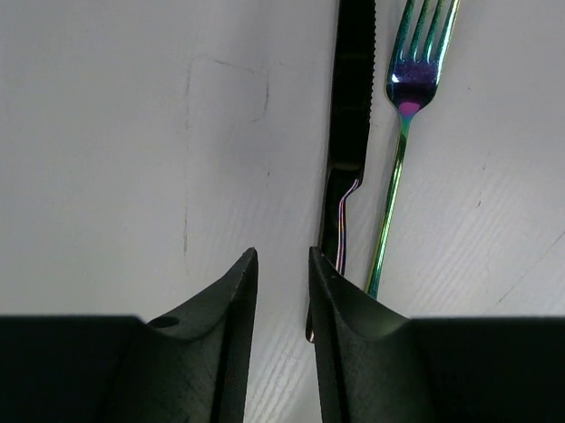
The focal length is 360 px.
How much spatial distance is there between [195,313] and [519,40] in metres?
0.171

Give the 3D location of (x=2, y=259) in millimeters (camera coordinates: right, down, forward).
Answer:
(-188, 32, 237)

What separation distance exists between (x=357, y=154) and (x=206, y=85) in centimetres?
8.3

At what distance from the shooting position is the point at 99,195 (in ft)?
0.685

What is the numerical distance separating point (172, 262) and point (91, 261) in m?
0.056

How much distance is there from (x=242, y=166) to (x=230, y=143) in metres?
0.013

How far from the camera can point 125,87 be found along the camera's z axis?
18.5 cm

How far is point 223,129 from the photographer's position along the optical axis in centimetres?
18.5

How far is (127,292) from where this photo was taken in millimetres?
231

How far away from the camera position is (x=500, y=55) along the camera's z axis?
0.154 metres

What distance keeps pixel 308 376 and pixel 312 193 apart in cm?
12.5

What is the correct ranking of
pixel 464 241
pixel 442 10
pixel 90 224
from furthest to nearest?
pixel 90 224 → pixel 464 241 → pixel 442 10

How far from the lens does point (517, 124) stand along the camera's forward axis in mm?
162

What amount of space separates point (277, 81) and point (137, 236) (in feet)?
0.406

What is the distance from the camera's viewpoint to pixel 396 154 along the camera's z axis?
0.174m

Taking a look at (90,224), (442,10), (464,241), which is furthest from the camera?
(90,224)

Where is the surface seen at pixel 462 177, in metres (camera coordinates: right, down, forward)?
(0.089, -0.017, 0.174)

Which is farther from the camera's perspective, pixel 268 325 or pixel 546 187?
pixel 268 325

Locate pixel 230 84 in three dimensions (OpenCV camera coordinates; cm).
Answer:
(-2.6, -6.3, 17.6)

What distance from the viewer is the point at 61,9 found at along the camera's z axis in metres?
0.176

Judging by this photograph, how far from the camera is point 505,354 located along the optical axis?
0.104 ft

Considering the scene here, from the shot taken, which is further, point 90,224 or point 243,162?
point 90,224

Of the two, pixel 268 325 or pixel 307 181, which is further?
pixel 268 325
